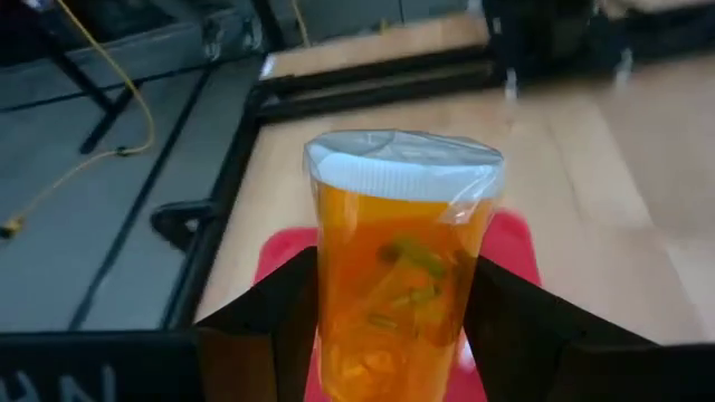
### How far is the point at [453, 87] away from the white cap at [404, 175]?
approx. 364 mm

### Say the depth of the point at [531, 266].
approx. 211 mm

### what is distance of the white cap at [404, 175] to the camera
approx. 79 mm

